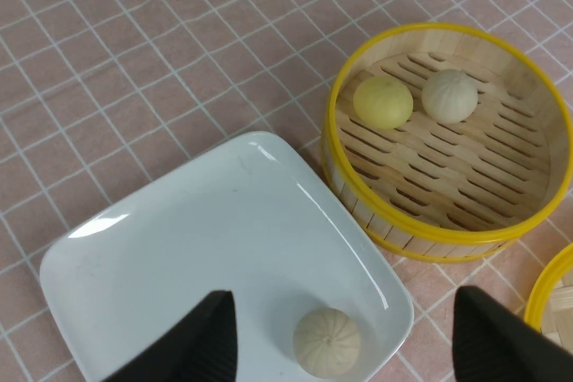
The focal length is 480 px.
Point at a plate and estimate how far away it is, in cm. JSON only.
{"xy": [239, 226], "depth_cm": 44.0}
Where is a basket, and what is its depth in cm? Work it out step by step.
Location: (446, 189)
Endpoints: (366, 42), (521, 235)
Apparent size = √((521 − 366)² + (235 − 42)²) = 248 px
True size ≈ 22.7 cm
Depth = focal length × true size / apparent size = 480 × 22.7 / 248 = 43.9 cm
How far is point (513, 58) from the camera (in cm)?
47.4
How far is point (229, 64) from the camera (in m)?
0.521
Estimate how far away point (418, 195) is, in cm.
44.3
